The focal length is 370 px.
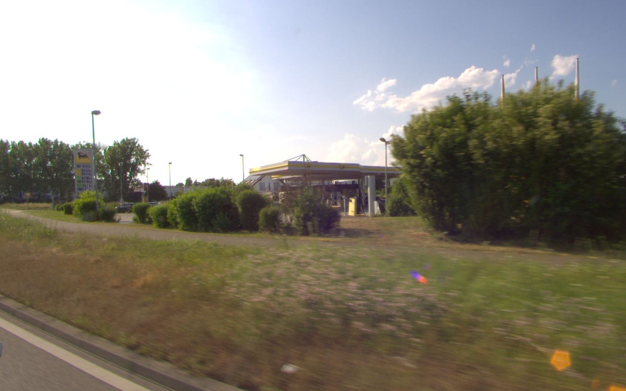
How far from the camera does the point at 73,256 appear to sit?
30.8ft

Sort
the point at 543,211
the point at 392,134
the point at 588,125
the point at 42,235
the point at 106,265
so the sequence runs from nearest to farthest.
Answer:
the point at 106,265, the point at 588,125, the point at 543,211, the point at 392,134, the point at 42,235

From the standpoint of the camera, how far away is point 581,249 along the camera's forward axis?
8.72 meters

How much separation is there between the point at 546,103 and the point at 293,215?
8.63 meters

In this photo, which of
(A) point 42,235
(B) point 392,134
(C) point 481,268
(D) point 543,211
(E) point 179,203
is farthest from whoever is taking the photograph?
(E) point 179,203

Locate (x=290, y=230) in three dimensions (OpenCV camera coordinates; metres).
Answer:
(-0.89, 1.37, 15.20)

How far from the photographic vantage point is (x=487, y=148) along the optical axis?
870 centimetres

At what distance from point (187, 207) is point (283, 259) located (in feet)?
39.1

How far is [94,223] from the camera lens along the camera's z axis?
23.1m

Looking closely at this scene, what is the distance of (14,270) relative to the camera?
7444 millimetres

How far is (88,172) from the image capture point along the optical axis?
41.7 metres

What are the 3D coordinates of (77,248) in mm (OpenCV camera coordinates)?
(-6691, 1466, 10897)

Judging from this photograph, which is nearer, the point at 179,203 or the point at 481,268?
the point at 481,268

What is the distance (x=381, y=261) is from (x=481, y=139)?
208 inches

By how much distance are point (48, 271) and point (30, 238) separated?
30.5ft

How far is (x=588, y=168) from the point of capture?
7.99 m

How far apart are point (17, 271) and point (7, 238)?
8.75m

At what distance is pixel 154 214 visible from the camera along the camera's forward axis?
20104mm

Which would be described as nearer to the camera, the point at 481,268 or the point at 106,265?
the point at 481,268

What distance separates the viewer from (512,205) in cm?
927

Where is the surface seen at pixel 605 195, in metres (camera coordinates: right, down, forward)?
(7.81, 0.01, 9.53)

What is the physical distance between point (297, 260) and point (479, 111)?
7.06 meters

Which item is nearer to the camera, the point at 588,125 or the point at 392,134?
the point at 588,125
